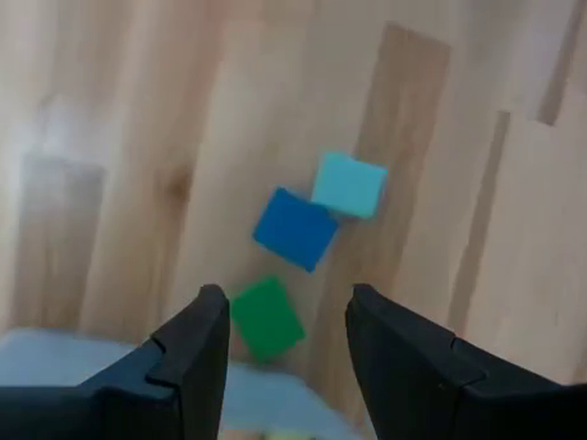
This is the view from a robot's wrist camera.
Is the light-blue block seen at (349,186) beyond a 30 cm straight-line reach from the fingertips of the gripper? Write 1 for yes and 0 for no.
0
Considering only straight-line distance, is the blue block seen at (294,228) within 6.9 cm of the gripper's fingertips? Write 1 for yes and 0 for no.
0
What 3D move in camera directions (left/right, up/down, forward/back) takes the light-blue block seen at (349,186) to the position of the green block seen at (266,321)? Round it.
left by 4 cm, then down by 7 cm, then back by 0 cm
